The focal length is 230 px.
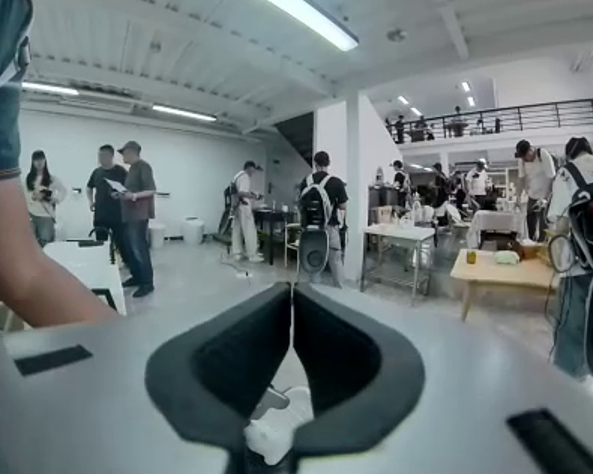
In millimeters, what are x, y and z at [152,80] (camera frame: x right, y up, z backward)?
(-2188, 2193, -2470)

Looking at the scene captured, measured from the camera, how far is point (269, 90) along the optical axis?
10.085ft

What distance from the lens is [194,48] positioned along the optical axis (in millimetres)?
1864

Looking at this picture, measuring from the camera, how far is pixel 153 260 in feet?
11.551

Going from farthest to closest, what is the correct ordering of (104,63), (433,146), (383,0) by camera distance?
(433,146) → (104,63) → (383,0)

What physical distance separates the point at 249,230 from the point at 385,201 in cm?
231.7

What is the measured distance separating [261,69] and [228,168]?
2791mm

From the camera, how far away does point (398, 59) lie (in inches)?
79.15

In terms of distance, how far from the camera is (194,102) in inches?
123.25

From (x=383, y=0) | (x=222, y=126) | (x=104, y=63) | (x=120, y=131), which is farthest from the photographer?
(x=222, y=126)

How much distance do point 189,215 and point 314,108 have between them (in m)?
3.431

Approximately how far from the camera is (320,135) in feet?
10.947

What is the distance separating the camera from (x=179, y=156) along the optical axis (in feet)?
13.679

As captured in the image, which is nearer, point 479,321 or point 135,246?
point 479,321

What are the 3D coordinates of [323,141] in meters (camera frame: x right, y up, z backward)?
(0.441, 1.504, -3.374)

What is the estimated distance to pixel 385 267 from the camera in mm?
2919

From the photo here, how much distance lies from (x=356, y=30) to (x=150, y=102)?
3.546m

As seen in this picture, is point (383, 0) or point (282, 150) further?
point (282, 150)

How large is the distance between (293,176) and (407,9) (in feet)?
12.375

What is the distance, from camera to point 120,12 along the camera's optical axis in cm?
99.3

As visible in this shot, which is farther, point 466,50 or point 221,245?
point 221,245

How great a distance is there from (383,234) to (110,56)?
3.966 metres

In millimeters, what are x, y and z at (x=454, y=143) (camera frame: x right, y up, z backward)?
(4502, 2405, -5253)
